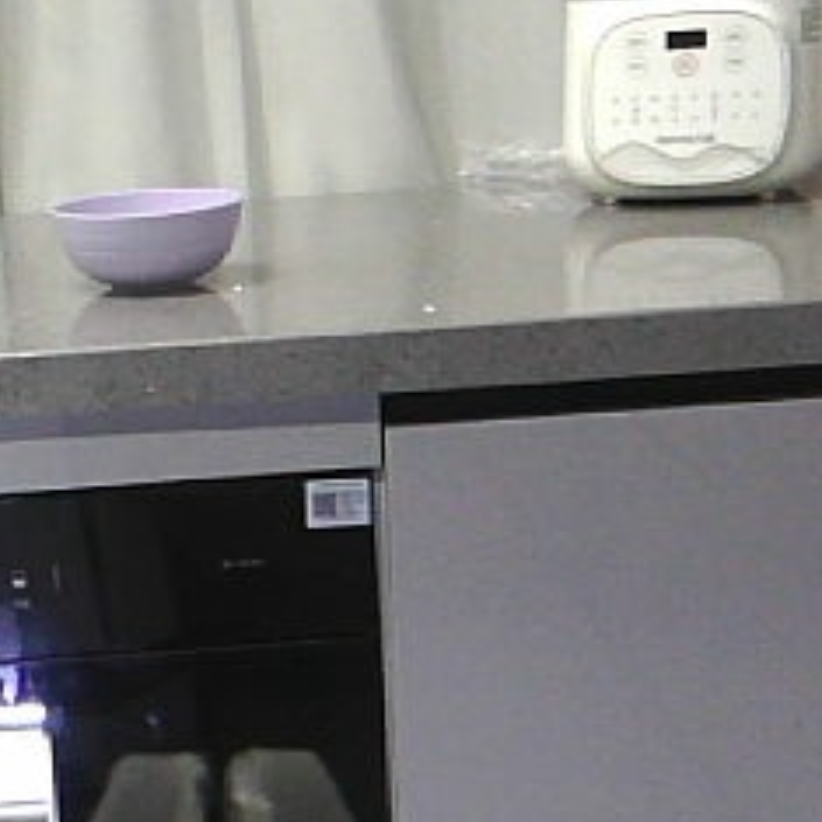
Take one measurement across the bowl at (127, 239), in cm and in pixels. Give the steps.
Actual size ≈ 11.1 cm
Edge pixels: (64, 239), (232, 239)
Apparent size = 232 - 64 = 168 px
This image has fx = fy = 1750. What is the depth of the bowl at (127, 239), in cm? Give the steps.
Distance = focal length * actual size / apparent size = 1750 * 11.1 / 168 = 115.6 cm
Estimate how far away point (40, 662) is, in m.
1.085
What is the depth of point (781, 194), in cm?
143.1
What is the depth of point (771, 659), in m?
1.091
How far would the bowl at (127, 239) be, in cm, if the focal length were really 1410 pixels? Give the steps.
Distance = focal length * actual size / apparent size = 1410 * 11.1 / 168 = 93.2 cm
